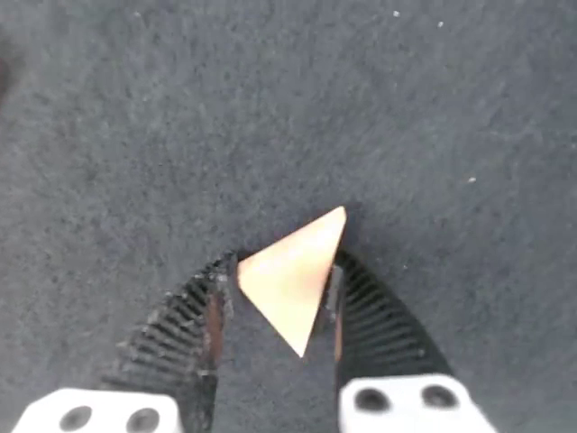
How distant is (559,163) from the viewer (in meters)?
0.111

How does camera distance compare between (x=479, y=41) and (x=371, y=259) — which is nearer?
(x=479, y=41)

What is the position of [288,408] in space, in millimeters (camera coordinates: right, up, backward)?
(2, -69, -142)

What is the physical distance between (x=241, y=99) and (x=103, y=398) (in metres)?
0.069

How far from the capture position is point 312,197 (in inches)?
4.35

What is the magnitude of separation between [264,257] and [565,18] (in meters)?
0.095

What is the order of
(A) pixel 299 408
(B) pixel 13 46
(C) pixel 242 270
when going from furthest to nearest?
(A) pixel 299 408
(C) pixel 242 270
(B) pixel 13 46

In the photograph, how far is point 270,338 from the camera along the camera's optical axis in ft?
0.425

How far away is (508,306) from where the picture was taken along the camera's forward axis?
13.0cm

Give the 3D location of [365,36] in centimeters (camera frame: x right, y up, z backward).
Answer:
(1.9, 4.0, -9.5)

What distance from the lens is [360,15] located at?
3.66 inches

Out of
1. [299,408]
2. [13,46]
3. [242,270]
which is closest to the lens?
[13,46]

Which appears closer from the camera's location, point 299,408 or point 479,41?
point 479,41

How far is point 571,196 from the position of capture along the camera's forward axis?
116mm

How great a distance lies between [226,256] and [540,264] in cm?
9.4

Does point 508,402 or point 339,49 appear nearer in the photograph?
point 339,49

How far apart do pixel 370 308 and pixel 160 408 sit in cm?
5.2

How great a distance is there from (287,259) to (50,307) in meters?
0.071

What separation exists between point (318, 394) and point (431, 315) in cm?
4.7

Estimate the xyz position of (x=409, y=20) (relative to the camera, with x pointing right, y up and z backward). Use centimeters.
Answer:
(2.9, 4.3, -9.4)

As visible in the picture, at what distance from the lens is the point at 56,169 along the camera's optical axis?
0.103m

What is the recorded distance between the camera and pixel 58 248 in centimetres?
11.2

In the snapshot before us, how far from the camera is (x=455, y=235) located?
118mm
